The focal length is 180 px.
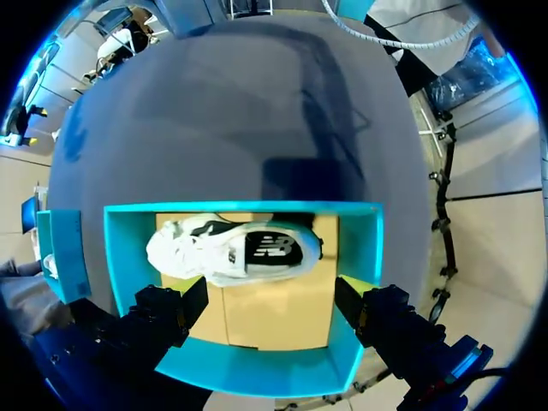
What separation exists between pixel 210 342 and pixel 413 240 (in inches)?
19.45

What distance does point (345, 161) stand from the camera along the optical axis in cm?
31.0

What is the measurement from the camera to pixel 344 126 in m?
0.312

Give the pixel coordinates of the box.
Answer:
[257,377]

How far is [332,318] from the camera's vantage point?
296 millimetres

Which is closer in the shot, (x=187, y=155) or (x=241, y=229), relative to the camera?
(x=241, y=229)

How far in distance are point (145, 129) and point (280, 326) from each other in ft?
1.770

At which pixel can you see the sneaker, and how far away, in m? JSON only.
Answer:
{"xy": [231, 250], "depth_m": 0.208}

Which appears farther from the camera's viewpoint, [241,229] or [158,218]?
[158,218]

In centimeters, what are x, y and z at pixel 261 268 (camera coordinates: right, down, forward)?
(-1.6, 8.4, 25.0)

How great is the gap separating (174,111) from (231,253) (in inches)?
13.98

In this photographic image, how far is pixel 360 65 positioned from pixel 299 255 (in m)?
0.479

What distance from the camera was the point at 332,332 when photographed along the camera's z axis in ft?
0.933

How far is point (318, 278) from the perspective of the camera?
30.3cm

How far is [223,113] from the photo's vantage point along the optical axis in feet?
1.064

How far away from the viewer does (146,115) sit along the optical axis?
0.337 meters

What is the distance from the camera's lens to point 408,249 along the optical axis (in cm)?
29.8

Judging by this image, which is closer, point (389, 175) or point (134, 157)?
point (389, 175)

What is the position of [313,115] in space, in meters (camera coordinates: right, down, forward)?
(0.080, -0.185, 0.315)
